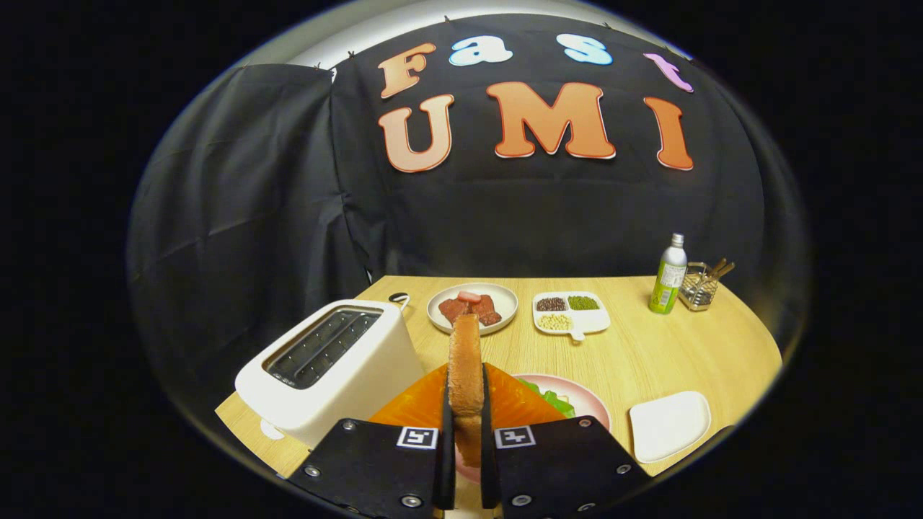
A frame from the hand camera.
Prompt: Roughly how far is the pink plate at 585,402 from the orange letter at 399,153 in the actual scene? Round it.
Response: 0.98 meters

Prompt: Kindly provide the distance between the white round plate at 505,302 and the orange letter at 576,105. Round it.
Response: 0.70 meters

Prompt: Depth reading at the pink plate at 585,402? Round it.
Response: 0.23 meters

